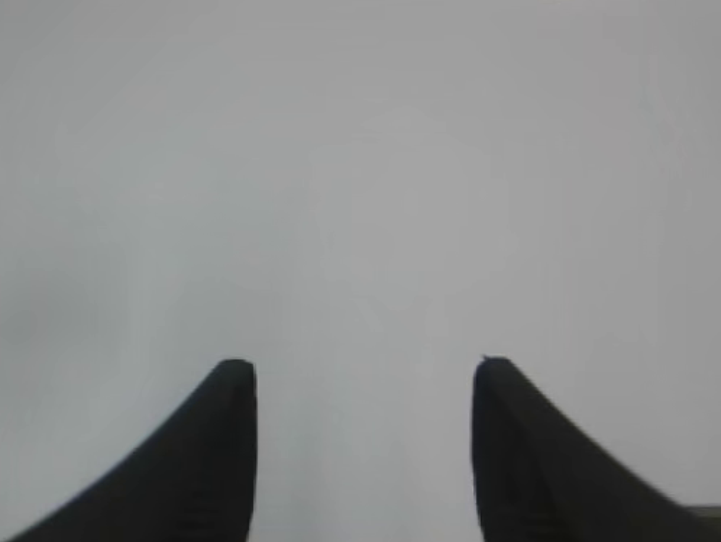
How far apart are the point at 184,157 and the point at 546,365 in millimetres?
257

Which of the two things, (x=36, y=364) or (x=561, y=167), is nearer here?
(x=36, y=364)

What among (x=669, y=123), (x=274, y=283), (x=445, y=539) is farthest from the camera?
(x=669, y=123)

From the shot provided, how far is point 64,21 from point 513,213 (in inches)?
14.62

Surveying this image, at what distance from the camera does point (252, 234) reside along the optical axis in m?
0.422

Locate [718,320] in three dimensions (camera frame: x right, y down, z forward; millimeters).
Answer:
(192, 26, 389)

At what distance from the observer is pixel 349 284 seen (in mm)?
402

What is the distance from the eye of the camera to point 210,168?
451mm

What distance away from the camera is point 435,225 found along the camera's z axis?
16.75 inches

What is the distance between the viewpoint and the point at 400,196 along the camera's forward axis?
43.8 centimetres

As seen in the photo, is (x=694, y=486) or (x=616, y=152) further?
(x=616, y=152)

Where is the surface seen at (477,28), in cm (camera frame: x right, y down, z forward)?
(8.9, -18.4, 53.3)

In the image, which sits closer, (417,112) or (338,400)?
(338,400)

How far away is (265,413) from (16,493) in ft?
0.388

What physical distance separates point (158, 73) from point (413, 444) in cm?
32.1

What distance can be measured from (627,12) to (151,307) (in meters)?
0.415

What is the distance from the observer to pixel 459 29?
1.743 feet

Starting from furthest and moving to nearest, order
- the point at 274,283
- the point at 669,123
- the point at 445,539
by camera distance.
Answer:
1. the point at 669,123
2. the point at 274,283
3. the point at 445,539

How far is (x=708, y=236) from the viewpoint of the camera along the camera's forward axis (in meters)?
0.420

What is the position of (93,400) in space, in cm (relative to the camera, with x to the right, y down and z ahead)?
(-13.4, 6.5, 36.4)

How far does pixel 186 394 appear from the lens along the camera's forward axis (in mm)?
365

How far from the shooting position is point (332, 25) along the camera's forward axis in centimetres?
53.5

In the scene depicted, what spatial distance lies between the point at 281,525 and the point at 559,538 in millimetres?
274
